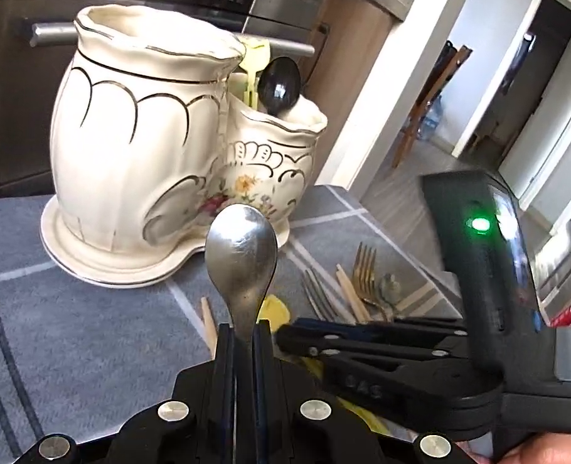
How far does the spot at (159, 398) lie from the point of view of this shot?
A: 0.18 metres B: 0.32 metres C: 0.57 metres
A: 0.18 metres
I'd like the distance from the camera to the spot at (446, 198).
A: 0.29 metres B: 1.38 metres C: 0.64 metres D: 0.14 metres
D: 0.14 metres
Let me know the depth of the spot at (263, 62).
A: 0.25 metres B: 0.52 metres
A: 0.25 metres
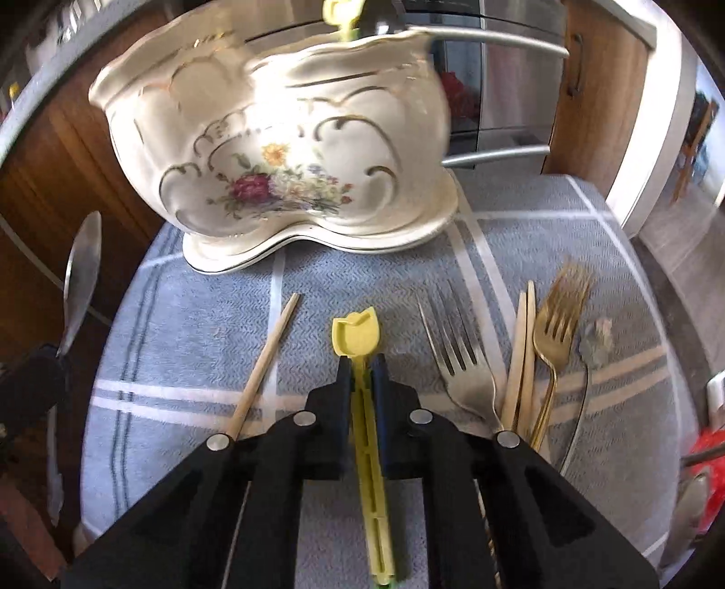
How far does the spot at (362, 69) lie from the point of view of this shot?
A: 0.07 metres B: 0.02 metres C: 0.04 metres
A: 0.07 metres
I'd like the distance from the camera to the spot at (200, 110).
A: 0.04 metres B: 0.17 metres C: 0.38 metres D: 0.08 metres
D: 0.08 metres
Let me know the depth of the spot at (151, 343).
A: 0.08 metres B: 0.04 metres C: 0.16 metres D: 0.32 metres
C: 0.16 metres
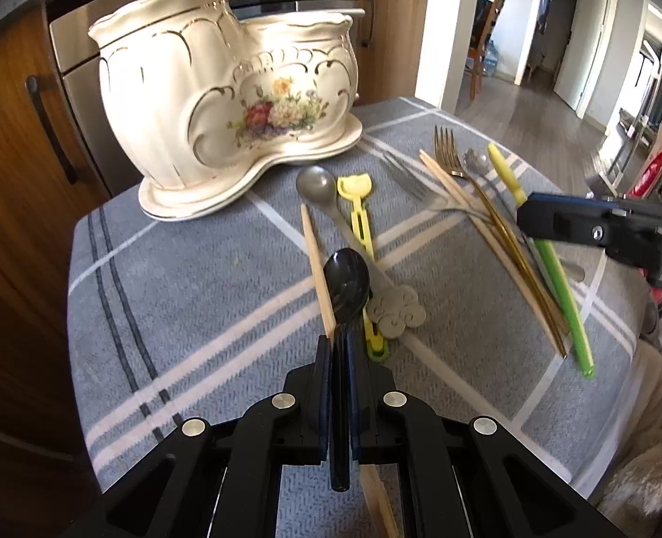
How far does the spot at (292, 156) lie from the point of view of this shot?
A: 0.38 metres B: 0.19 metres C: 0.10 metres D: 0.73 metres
B: 0.19 metres
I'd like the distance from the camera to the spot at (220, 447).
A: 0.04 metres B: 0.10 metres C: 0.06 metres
C: 0.06 metres
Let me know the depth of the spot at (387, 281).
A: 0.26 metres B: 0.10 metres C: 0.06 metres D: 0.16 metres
D: 0.16 metres
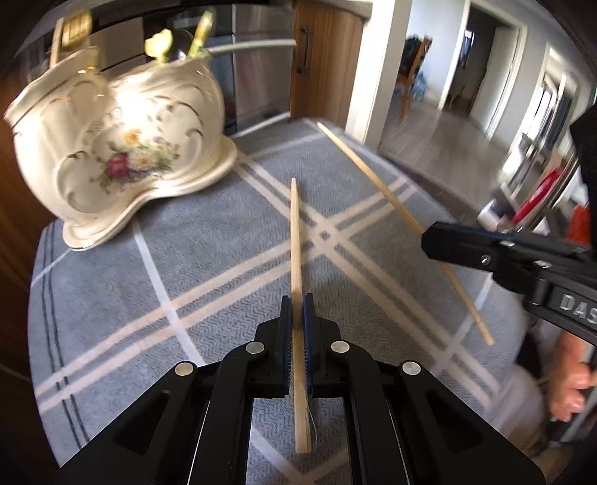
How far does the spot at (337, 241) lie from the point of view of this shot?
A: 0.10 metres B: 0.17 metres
B: 0.17 metres
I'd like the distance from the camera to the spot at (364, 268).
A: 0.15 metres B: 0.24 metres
A: 0.15 metres
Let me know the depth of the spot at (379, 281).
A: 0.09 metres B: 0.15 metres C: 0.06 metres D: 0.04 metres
B: 0.15 metres
